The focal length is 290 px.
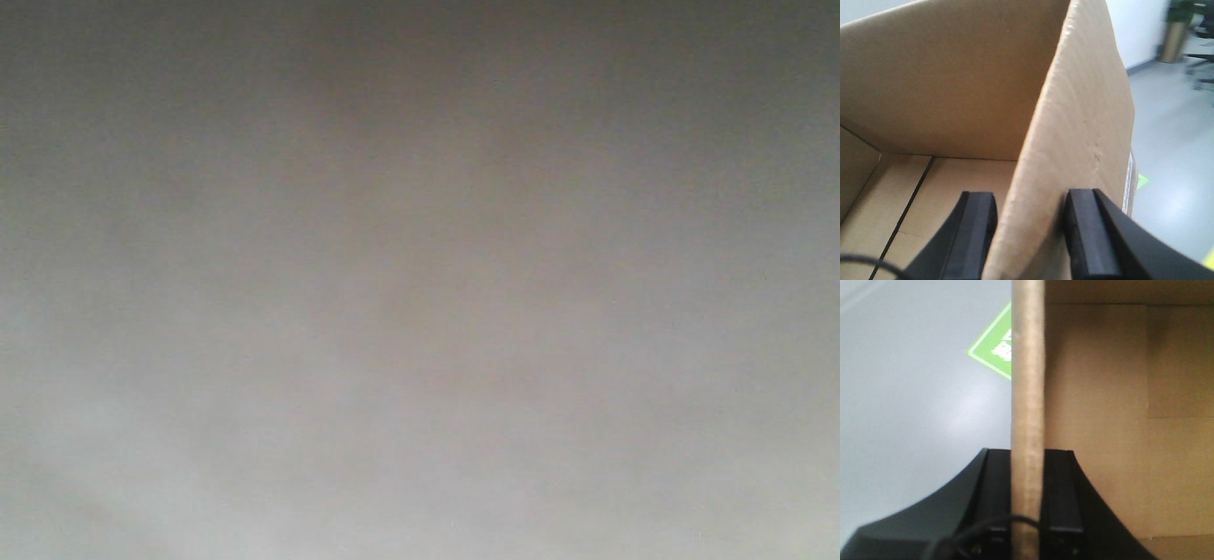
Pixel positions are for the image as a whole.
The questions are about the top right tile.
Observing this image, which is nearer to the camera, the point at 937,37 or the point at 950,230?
the point at 950,230

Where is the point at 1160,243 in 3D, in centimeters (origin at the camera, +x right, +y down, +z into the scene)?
(3.4, 2.9, 7.3)

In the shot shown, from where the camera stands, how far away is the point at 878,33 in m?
0.241

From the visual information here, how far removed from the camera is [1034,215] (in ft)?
0.301

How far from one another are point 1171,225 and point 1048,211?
1290mm

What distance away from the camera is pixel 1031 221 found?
0.296ft

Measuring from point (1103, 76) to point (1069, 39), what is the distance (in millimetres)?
56

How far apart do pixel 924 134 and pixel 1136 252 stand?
1.150 ft

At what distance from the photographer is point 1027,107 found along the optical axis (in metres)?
0.289

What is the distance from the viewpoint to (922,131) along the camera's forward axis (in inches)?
14.63

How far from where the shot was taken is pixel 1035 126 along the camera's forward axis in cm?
10.7

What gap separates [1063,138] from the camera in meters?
0.121

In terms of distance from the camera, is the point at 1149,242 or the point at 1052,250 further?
the point at 1052,250

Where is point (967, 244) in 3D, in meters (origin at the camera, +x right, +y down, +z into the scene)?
(-0.015, 0.030, 0.077)

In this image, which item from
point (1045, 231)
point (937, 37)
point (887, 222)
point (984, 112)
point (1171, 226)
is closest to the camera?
point (1045, 231)

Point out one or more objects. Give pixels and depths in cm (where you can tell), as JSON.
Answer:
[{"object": "potted plant", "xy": [1173, 35]}, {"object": "box", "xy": [957, 76], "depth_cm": 26.1}]

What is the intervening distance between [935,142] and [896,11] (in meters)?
0.212

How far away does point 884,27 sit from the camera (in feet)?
0.766
